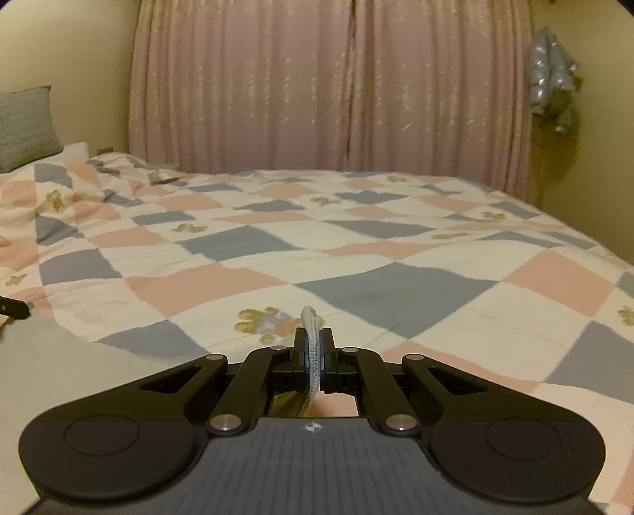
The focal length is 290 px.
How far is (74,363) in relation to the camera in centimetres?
20.1

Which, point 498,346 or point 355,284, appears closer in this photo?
point 498,346

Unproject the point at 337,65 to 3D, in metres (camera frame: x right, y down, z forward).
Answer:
(0.125, -1.130, 1.354)

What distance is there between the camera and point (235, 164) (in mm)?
1669

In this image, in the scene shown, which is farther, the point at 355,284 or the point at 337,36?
the point at 337,36

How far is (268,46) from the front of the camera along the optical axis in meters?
1.34

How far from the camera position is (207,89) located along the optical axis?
1.47 m

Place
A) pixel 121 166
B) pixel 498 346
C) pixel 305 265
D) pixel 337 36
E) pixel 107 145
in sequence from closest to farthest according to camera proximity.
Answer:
pixel 498 346, pixel 305 265, pixel 121 166, pixel 337 36, pixel 107 145

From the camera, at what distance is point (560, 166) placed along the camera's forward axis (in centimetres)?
136.6

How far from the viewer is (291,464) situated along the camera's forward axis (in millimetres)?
45

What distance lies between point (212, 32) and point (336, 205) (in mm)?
1576

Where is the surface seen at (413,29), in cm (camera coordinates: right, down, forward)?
(55.6, -136.0, 119.7)

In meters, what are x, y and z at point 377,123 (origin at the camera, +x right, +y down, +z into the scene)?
(0.345, -0.814, 1.487)

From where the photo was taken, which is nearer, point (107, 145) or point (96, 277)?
point (96, 277)

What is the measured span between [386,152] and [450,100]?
0.52 metres

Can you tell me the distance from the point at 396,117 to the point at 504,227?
1.21 meters

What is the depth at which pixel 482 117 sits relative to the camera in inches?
54.96

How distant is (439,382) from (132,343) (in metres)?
0.27

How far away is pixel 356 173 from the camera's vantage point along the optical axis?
3.466ft

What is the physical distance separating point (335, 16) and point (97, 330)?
5.905 feet

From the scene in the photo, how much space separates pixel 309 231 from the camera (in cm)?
51.5

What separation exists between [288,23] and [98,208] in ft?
4.79

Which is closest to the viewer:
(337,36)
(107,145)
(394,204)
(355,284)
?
(355,284)
